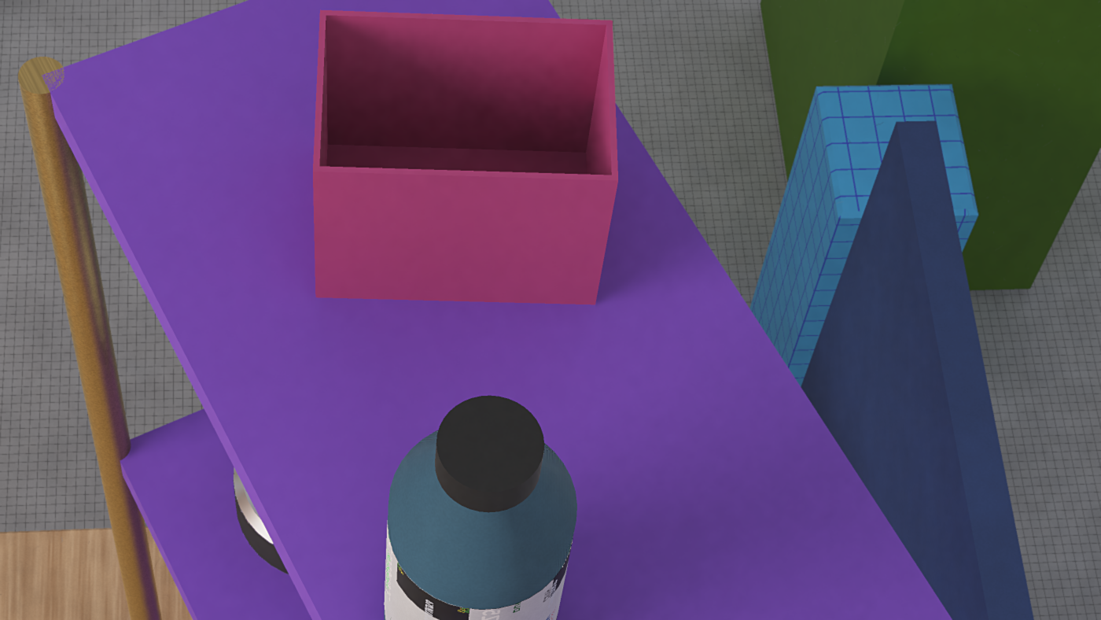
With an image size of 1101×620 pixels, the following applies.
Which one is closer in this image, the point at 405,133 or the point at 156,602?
the point at 405,133

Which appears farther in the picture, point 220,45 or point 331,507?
point 220,45

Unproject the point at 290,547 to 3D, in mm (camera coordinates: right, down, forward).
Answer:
(-86, 78, 752)

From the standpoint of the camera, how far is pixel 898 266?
112.0cm

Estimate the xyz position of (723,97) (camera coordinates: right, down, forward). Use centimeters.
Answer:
(19.0, -23.3, 251.0)

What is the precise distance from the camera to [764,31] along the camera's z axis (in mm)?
2554

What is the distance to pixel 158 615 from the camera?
1269 mm

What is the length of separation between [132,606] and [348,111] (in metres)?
0.517

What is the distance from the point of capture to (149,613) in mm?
1256

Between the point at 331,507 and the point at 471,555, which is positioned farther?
the point at 331,507

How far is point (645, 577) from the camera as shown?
75.6cm

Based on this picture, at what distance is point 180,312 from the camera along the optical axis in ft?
2.603

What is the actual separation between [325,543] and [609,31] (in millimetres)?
196

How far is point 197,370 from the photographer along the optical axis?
30.80 inches

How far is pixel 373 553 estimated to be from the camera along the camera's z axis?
753 mm

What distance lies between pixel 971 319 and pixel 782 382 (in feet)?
0.949

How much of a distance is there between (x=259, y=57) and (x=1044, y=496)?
1.587 meters
